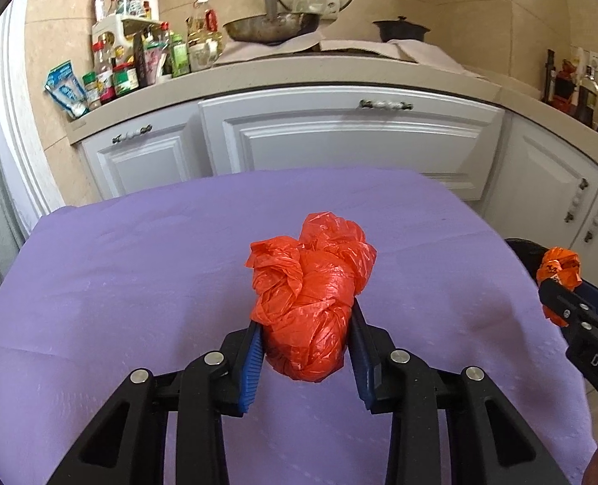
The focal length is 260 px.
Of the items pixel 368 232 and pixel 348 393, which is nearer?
pixel 348 393

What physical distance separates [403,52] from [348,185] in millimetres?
475

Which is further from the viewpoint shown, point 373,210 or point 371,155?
point 371,155

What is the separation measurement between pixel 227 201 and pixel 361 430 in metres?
0.280

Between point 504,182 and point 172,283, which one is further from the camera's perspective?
point 504,182

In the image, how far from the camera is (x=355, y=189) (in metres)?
0.313

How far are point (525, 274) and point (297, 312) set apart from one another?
25.3 centimetres

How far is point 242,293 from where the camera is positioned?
203mm

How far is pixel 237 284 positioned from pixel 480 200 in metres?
0.828

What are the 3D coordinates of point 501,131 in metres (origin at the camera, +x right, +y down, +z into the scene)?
(0.576, -0.322, 0.506)

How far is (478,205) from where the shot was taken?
0.697 metres

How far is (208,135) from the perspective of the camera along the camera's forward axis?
482mm

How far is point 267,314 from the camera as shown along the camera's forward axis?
94 mm

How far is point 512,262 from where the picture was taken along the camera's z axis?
199 mm

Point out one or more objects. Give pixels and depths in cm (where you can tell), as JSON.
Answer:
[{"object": "white cabinets", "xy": [344, 133], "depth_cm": 50.8}, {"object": "purple tablecloth", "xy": [136, 279], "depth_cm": 21.9}, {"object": "pan", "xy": [269, 27]}, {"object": "red bag", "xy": [310, 295], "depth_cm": 9.5}]

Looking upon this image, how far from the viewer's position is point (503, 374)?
121 mm

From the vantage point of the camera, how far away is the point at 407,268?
0.209 metres

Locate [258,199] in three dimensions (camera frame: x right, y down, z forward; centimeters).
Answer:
(-5.0, -5.2, 30.7)
